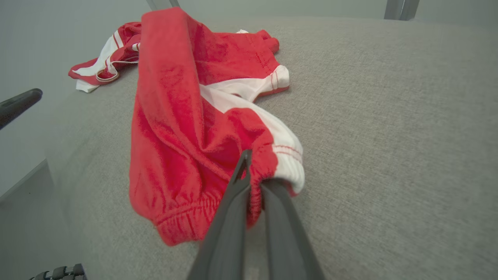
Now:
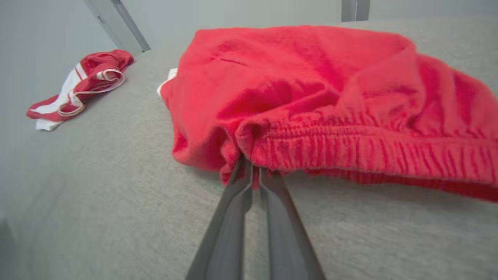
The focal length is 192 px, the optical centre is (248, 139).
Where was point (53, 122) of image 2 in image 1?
[91, 85]
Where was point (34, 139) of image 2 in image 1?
[74, 98]
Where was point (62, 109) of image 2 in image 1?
[99, 74]
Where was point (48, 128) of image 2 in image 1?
[86, 90]
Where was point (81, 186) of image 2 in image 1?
[112, 149]
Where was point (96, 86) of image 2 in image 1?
[130, 56]
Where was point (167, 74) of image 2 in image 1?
hidden
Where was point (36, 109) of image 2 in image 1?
[77, 71]
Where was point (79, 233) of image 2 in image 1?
[108, 189]
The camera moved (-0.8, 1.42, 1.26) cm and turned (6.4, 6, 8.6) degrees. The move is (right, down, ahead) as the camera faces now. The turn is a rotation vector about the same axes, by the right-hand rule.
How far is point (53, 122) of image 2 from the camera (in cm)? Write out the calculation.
Same point in image 1: (91, 85)
Lens distortion: too large to triangulate
Estimated depth: about 32.9 cm
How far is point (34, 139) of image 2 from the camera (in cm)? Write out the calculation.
Same point in image 1: (74, 98)
Lens distortion: too large to triangulate
Estimated depth: about 33.2 cm
